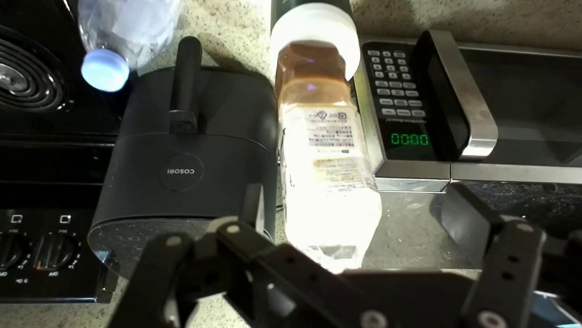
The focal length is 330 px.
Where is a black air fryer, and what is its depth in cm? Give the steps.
Pixel: (194, 149)
Edge pixels: (115, 144), (276, 192)
Size in pixels = √((276 − 115)² + (192 − 144)²) = 168 px
Actual size ≈ 24.5 cm
Distance from the camera = focal length × actual size / size in pixels = 330 × 24.5 / 168 = 48.1 cm
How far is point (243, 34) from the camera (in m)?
0.524
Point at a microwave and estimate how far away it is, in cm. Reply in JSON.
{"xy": [469, 106], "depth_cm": 36.9}
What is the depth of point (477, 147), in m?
0.359
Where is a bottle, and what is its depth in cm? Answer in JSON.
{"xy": [126, 26], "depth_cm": 28.1}
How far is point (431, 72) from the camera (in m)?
0.432
